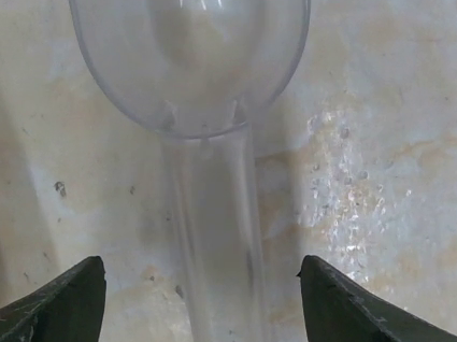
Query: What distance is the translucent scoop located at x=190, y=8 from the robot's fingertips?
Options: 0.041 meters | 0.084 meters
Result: 0.084 meters
